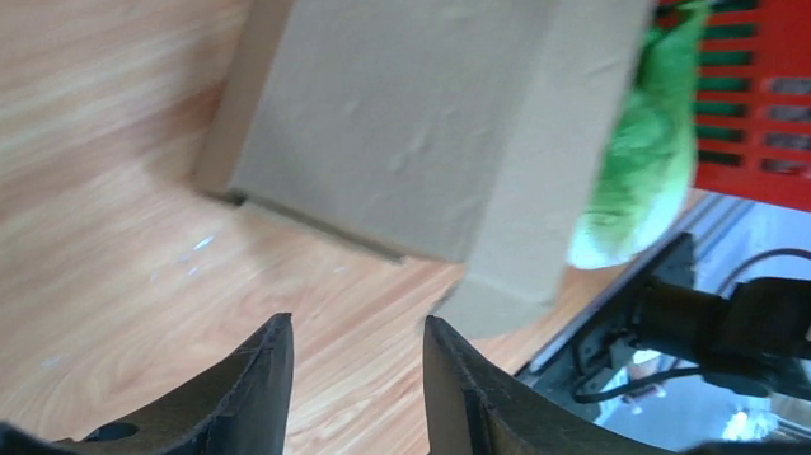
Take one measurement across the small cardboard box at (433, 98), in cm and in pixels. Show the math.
Real size ≈ 15.3 cm
Endpoints: (245, 32), (599, 157)
Size in the image = sqrt((599 - 245)^2 + (157 - 32)^2) = 375 px
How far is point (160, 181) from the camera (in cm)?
23.7
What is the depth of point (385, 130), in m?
0.199
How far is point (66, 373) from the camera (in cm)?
22.9
